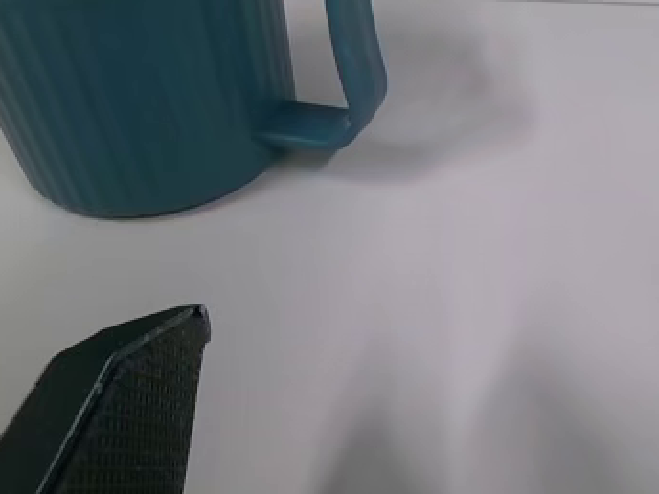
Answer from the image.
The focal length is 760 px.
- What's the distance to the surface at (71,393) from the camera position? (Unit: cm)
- about 7.2cm
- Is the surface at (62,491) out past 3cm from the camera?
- yes
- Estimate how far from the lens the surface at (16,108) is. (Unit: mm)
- about 181mm
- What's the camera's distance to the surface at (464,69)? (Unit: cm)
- about 23.9cm
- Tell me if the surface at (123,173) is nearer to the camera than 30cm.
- yes
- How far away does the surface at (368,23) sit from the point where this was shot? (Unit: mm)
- about 174mm
